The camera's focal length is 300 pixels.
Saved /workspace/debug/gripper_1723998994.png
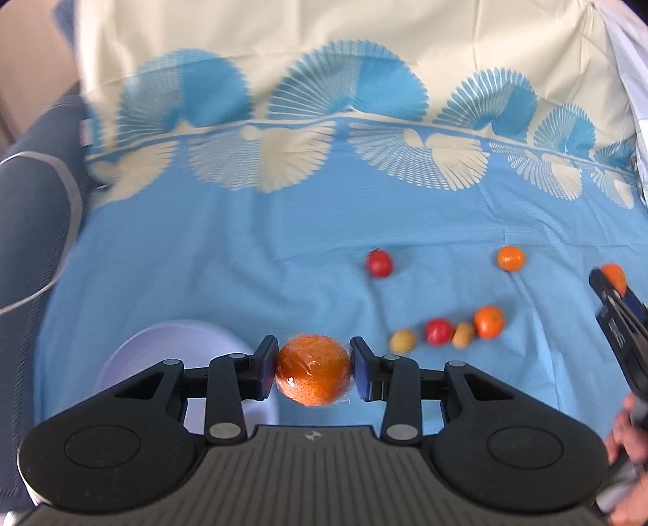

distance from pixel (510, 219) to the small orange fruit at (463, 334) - 9 inches
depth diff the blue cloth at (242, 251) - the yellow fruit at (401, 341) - 3 inches
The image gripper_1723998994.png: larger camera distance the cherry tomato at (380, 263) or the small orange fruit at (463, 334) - The cherry tomato
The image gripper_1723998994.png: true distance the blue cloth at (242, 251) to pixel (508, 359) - 13 inches
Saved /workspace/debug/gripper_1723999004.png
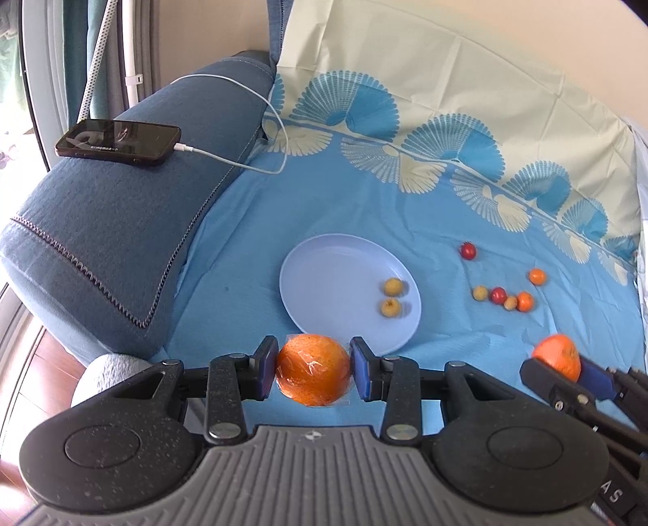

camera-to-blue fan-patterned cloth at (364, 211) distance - 21 inches
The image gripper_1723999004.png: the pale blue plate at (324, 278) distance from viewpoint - 16 inches
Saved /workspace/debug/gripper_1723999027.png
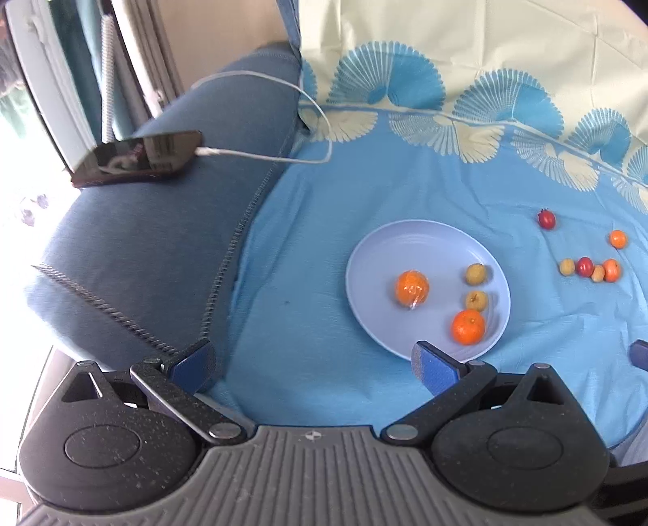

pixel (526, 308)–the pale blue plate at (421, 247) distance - 6 inches
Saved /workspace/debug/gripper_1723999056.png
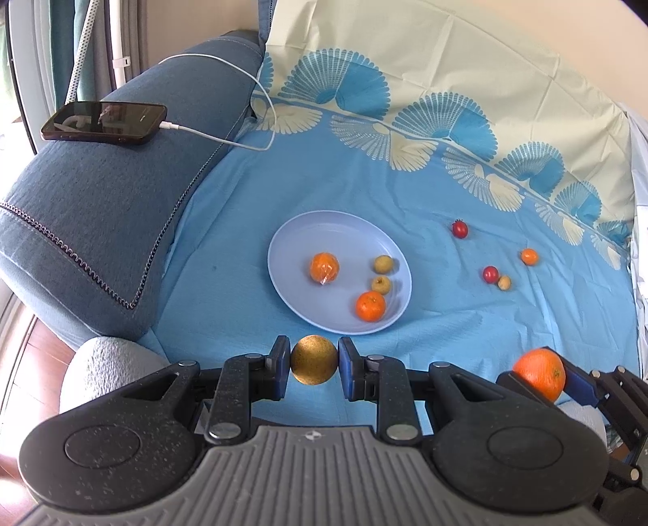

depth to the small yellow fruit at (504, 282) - 18 inches
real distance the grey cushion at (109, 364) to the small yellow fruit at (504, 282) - 22 inches
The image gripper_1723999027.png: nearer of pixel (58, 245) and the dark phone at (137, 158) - Pixel (58, 245)
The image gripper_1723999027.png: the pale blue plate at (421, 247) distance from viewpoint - 14 inches
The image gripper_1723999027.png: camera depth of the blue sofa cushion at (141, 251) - 9 inches
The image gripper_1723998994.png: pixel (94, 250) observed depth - 14 inches
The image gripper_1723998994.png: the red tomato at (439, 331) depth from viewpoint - 11 inches
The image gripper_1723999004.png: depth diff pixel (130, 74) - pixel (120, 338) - 12 inches
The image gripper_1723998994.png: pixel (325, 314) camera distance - 13 inches
